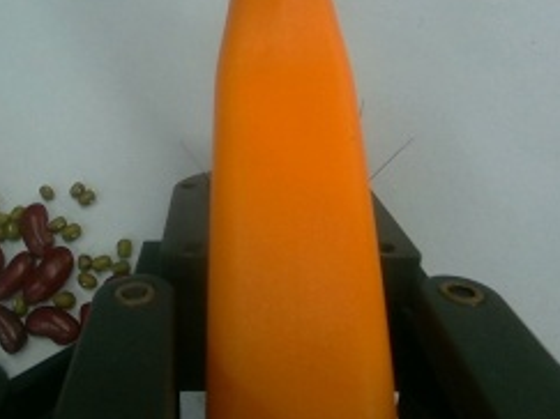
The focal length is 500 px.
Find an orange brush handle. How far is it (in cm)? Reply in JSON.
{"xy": [300, 374], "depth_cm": 6.4}
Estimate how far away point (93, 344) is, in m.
0.063
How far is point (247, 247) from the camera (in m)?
0.072
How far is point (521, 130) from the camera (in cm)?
15.2
